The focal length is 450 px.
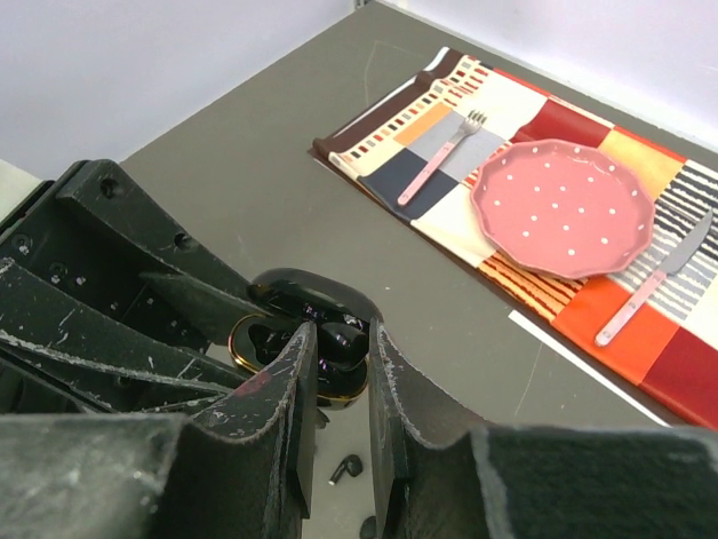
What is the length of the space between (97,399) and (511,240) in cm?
42.6

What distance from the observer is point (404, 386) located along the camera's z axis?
0.093m

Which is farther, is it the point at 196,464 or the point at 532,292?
the point at 532,292

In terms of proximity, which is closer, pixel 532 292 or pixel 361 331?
pixel 361 331

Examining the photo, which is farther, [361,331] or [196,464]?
[361,331]

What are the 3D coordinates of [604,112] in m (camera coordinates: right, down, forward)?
(0.331, -0.212, 0.604)

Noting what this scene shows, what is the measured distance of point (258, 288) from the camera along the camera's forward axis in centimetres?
16.7

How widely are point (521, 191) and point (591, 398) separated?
242 mm

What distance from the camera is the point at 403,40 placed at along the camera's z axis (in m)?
0.721

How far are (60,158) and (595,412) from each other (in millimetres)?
705

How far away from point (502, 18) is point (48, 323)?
0.740m

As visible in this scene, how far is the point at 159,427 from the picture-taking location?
3.4 cm

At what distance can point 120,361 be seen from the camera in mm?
150

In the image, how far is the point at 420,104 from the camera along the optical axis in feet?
2.069

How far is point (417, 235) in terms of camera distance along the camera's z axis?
51.4 centimetres

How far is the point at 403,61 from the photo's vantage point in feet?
2.267

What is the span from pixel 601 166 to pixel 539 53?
24.6cm

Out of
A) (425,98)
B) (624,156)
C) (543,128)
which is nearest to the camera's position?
(624,156)

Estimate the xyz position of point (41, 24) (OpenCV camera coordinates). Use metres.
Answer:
(-0.361, -0.278, 0.505)

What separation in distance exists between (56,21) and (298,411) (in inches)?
24.88

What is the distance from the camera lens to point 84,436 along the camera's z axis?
0.033m

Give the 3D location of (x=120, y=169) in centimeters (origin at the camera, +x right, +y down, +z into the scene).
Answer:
(-8.9, -3.7, 16.6)

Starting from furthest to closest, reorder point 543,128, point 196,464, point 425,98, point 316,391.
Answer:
point 425,98, point 543,128, point 316,391, point 196,464
